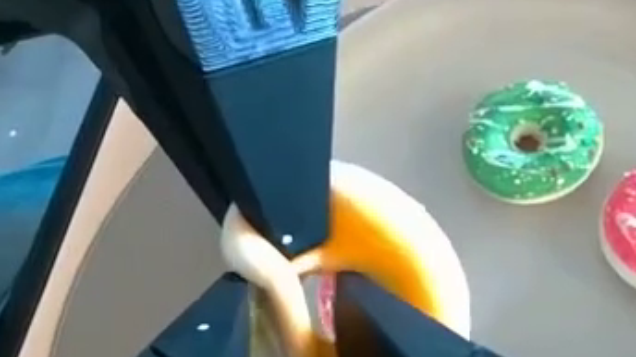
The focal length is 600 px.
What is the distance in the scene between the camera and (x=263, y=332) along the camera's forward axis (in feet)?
0.36

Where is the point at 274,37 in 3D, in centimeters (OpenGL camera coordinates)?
(-0.8, 2.4, -10.2)

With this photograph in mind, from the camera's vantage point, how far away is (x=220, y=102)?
3.84 inches

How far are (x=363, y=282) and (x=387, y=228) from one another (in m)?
0.01

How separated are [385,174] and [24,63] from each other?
1781 millimetres

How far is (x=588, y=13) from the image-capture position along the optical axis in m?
0.26

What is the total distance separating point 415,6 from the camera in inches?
11.12

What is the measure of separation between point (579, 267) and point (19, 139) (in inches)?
66.01

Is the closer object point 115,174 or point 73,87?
point 115,174

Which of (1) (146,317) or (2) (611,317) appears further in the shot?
(1) (146,317)

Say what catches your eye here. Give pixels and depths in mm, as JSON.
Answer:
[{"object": "yellow mini donut", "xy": [403, 250], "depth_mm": 110}, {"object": "green mini donut", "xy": [533, 139], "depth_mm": 246}]

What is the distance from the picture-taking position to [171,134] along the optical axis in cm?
11.6

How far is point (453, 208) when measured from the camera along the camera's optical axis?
25.5 cm

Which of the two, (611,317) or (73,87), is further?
(73,87)

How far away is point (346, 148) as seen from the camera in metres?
0.28

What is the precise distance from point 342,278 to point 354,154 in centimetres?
17.8

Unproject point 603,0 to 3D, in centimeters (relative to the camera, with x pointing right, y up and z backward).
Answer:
(11.2, 7.0, -25.6)

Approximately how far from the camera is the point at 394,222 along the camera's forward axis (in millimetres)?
112
